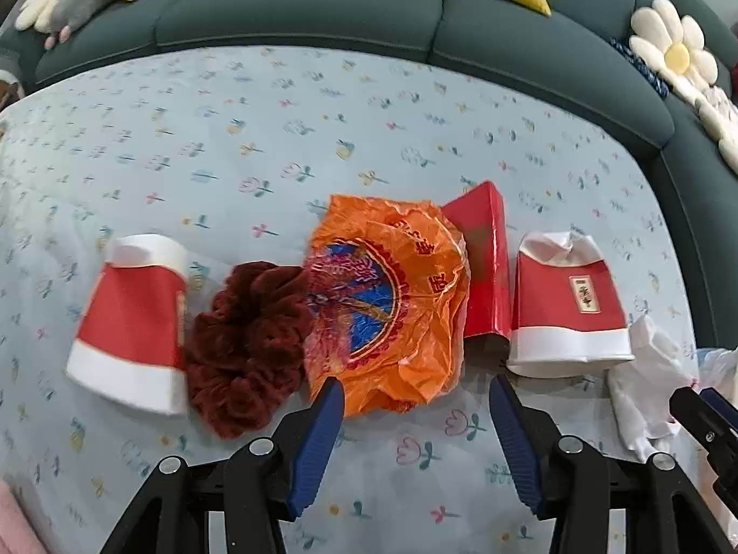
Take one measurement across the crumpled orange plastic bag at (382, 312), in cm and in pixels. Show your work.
Real size ≈ 10.5 cm
Endpoints: (375, 410), (392, 200)
Size in pixels = √((392 − 375)² + (410 − 200)²) = 211 px
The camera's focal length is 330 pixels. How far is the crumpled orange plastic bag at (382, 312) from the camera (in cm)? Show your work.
Distance = focal length × real size ÷ size in pixels = 330 × 10.5 ÷ 211 = 16.4 cm
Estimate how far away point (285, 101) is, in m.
0.235
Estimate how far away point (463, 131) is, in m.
0.262
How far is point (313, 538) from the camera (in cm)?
12.7
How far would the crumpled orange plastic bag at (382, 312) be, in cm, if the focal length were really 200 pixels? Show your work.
Distance = focal length × real size ÷ size in pixels = 200 × 10.5 ÷ 211 = 10.0 cm
